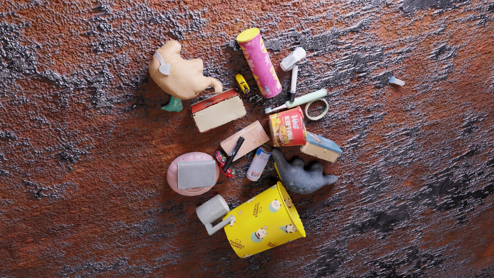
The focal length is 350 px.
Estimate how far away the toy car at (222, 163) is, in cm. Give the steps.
Endpoints: (215, 151), (234, 177)
Actual size ≈ 11.5 cm
Size in the image = sqrt((234 - 215)^2 + (177 - 151)^2) = 32 px
Distance = focal length * actual size / size in the image = 350 * 11.5 / 32 = 125.8 cm
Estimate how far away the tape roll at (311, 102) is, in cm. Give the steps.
Endpoints: (304, 108), (328, 108)
Actual size ≈ 8.4 cm
Size in the image = 328 - 304 = 24 px
Distance = focal length * actual size / size in the image = 350 * 8.4 / 24 = 122.5 cm
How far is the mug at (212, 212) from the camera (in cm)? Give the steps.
Endpoints: (201, 222), (228, 205)
Actual size ≈ 11.9 cm
Size in the image = sqrt((228 - 201)^2 + (222 - 205)^2) = 32 px
Distance = focal length * actual size / size in the image = 350 * 11.9 / 32 = 130.2 cm
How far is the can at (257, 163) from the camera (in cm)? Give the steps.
Endpoints: (267, 145), (250, 180)
Actual size ≈ 14.1 cm
Size in the image = sqrt((267 - 250)^2 + (180 - 145)^2) = 39 px
Distance = focal length * actual size / size in the image = 350 * 14.1 / 39 = 126.5 cm
